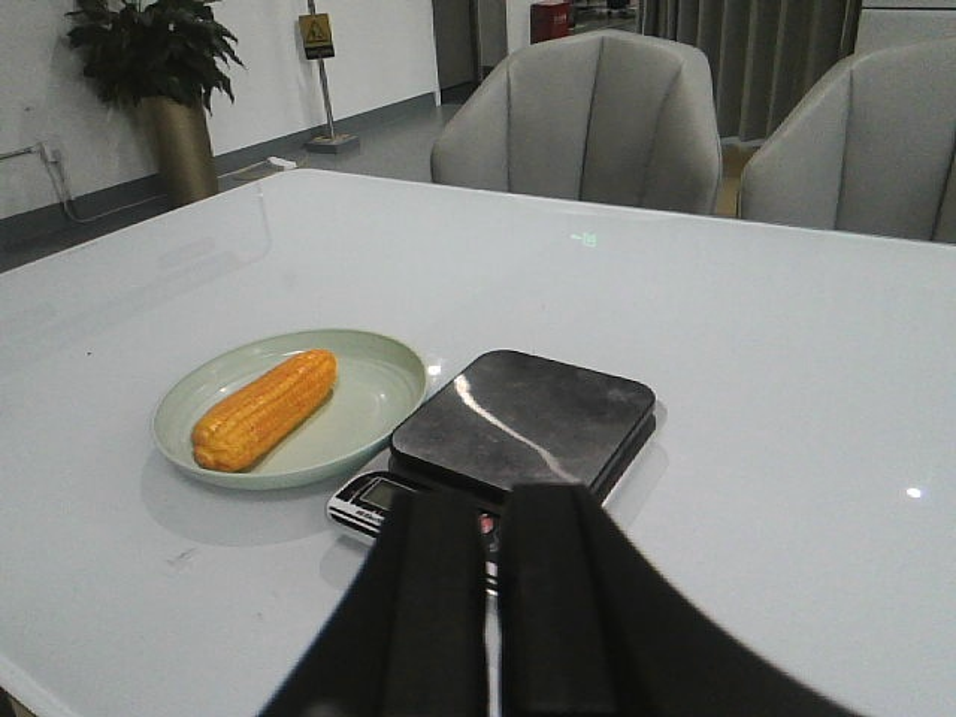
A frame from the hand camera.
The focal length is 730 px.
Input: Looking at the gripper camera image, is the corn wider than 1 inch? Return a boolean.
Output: True
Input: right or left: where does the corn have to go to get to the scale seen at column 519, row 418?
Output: Right.
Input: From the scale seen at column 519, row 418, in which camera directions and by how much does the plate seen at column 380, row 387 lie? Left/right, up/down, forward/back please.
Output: 4.0 inches to the left, 0.5 inches up and 4.0 inches forward.
